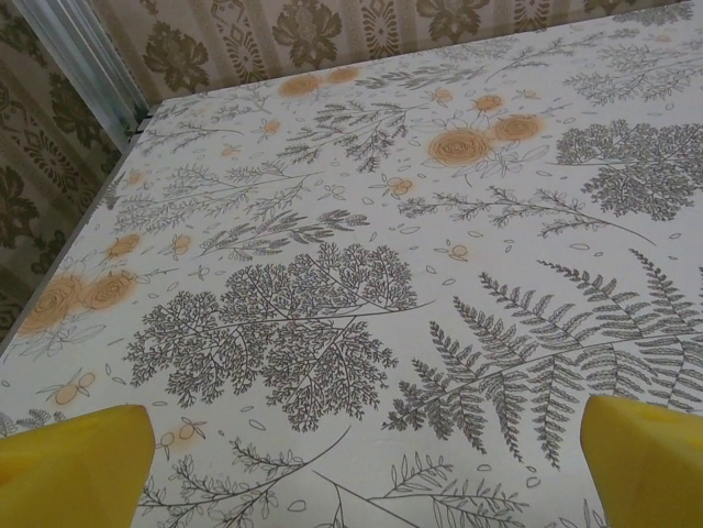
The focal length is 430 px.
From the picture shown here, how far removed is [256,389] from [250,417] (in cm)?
1.3

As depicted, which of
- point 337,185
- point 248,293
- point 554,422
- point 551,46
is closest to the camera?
point 554,422

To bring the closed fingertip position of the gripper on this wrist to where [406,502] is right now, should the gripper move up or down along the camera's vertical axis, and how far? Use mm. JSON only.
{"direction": "down", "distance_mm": 53}

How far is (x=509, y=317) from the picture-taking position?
0.644 feet

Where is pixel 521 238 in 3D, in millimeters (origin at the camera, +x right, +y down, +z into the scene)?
(87, -14, 225)

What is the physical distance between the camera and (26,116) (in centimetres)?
36.2

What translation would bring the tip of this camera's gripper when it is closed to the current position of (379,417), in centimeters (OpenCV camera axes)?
(0.8, 2.9, 8.5)

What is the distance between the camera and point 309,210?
0.902 ft

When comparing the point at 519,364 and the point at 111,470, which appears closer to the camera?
the point at 111,470

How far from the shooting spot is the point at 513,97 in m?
0.31

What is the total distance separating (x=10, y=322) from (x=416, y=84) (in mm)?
371

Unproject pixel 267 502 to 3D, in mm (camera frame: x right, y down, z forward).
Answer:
(-34, 92, 165)

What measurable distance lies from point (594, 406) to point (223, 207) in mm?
260

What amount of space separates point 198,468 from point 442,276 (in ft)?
0.47

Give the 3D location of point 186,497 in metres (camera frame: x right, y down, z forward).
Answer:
(-0.069, 0.095, 0.173)

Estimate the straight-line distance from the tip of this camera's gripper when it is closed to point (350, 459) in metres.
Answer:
0.09

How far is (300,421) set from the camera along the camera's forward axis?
184 mm

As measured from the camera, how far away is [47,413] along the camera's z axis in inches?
8.40

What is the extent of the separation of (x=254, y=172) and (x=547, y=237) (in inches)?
8.10

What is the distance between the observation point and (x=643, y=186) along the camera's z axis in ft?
0.76

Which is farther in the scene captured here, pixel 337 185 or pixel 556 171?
pixel 337 185

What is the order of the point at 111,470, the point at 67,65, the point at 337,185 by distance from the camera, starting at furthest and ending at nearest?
1. the point at 67,65
2. the point at 337,185
3. the point at 111,470

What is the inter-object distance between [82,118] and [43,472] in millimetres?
459

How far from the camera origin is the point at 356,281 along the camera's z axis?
22.9 centimetres

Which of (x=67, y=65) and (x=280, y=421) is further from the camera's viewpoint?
(x=67, y=65)

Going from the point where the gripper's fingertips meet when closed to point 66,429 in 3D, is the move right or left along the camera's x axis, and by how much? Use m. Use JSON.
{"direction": "left", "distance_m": 0.057}

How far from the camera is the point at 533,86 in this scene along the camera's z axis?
0.32 m
